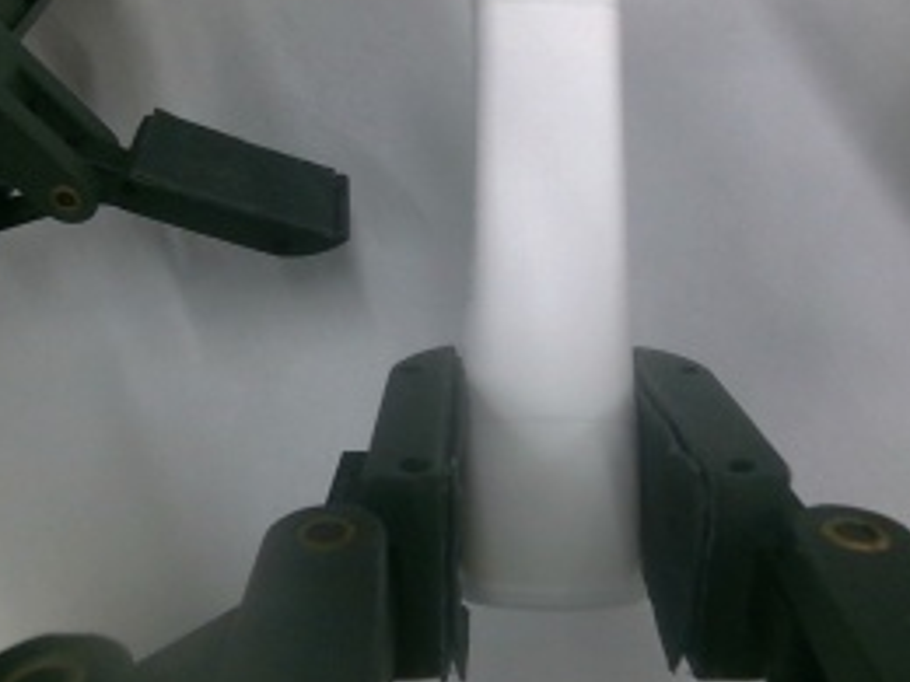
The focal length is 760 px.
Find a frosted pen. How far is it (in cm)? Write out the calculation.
Position in the image: (551, 508)
Edge pixels: (474, 276), (624, 276)
Apparent size = 624 - 474 = 150 px
Actual size ~ 1.6 cm
Depth = focal length * actual size / apparent size = 760 * 1.6 / 150 = 8.1 cm
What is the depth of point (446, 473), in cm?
6.7
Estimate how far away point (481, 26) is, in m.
0.086
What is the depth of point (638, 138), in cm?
16.0
